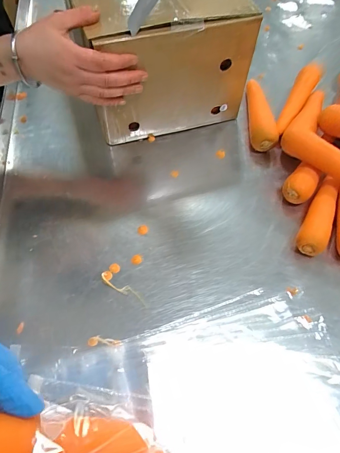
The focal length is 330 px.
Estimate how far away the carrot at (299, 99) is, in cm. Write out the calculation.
Endpoints: (319, 64), (277, 131)
Actual size ~ 14.0 cm
Apparent size = sqrt((319 - 277)**2 + (131 - 64)**2) = 79 px
Depth = focal length * actual size / apparent size = 330 * 14.0 / 79 = 58.5 cm
